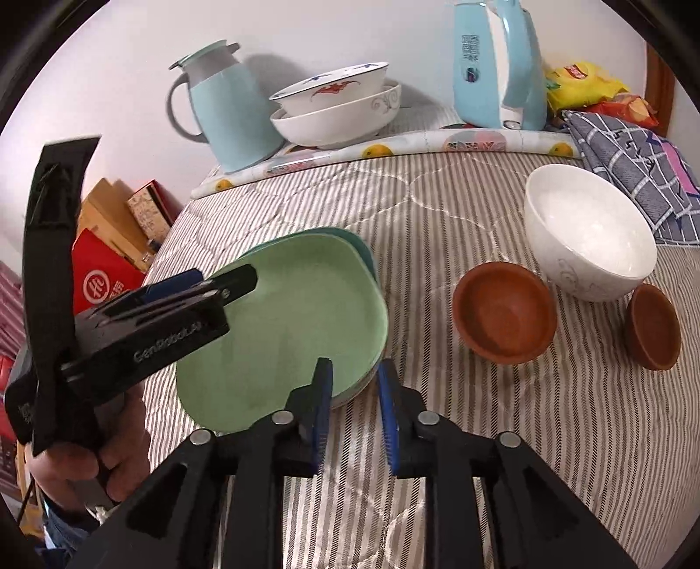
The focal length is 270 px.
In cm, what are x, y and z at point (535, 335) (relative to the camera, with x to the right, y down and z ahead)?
(11.7, 2.3, 14.5)

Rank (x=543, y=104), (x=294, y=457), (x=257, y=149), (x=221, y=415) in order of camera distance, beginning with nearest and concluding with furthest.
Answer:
(x=294, y=457) < (x=221, y=415) < (x=543, y=104) < (x=257, y=149)

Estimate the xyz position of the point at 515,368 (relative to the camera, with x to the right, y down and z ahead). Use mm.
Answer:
(108, 47, 155)

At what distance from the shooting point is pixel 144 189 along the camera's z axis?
53.8cm

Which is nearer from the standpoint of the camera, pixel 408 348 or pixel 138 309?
pixel 138 309

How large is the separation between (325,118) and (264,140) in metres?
0.165

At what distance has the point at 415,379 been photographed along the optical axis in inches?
6.73

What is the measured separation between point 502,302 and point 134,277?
2.675 feet

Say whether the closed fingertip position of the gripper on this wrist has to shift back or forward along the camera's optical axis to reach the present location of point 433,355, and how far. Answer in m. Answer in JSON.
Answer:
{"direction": "forward", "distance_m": 0.047}

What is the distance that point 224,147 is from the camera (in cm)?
35.5

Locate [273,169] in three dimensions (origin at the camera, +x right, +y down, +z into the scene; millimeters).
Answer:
(-116, -182, 336)

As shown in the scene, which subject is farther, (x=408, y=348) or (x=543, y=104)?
(x=543, y=104)

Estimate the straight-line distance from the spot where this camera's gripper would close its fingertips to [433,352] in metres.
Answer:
0.071

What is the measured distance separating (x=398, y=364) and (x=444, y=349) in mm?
33

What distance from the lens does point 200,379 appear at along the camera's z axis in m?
0.151

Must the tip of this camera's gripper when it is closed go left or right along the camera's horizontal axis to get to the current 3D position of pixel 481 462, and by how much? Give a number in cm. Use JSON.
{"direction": "right", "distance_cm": 3.2}

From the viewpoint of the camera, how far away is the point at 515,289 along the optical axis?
164 mm

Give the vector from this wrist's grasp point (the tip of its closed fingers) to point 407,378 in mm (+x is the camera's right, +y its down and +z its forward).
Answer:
(34, 17, 44)

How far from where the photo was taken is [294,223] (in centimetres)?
28.6

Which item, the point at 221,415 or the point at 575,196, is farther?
the point at 575,196

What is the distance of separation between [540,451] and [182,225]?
530mm

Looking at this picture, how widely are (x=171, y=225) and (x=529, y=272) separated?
85.5cm

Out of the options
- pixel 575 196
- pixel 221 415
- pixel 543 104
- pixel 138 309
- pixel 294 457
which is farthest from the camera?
pixel 543 104

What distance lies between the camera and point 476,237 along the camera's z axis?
215 millimetres

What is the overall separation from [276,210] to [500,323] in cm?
27.2

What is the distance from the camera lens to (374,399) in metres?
0.171

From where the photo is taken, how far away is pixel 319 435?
0.070 m
